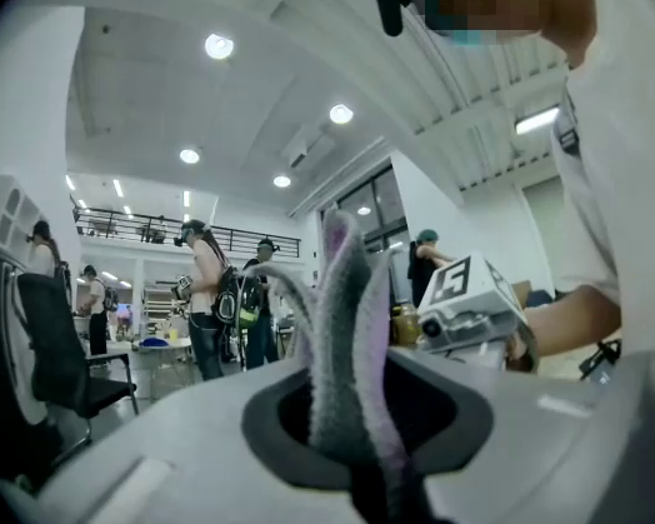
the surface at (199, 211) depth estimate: 6.28 meters
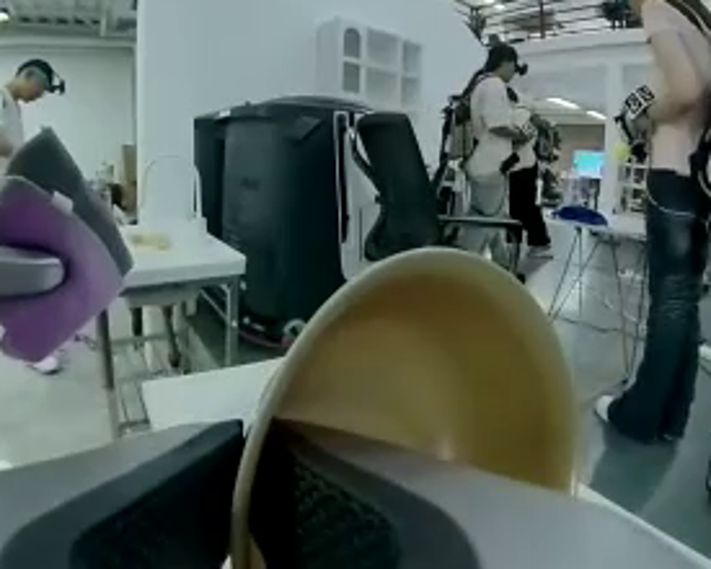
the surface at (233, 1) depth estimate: 2.23 meters
